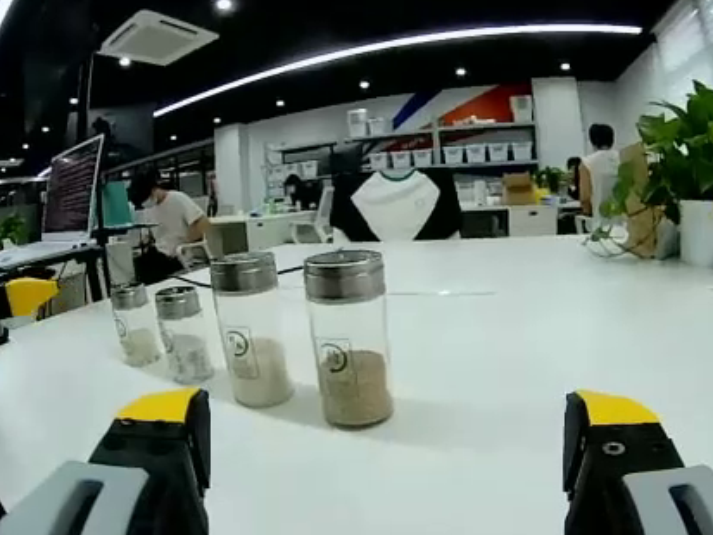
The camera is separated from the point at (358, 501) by 17.3 centimetres.
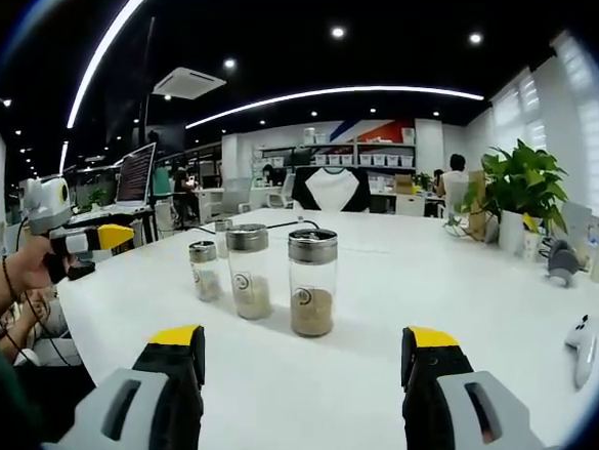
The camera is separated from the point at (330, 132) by 510.1 centimetres.
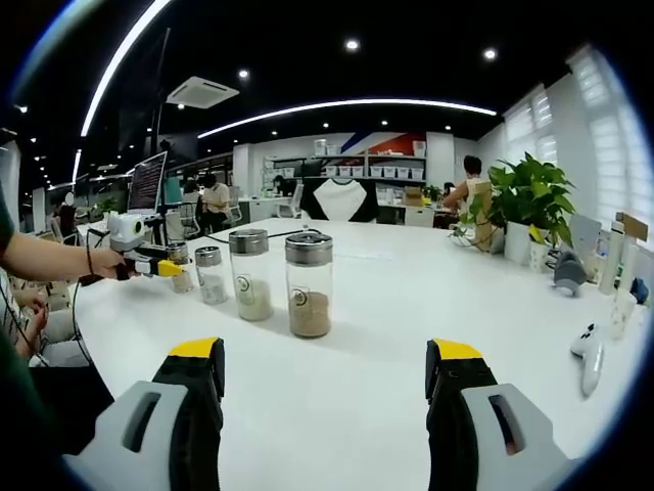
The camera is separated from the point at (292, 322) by 25.2 centimetres.
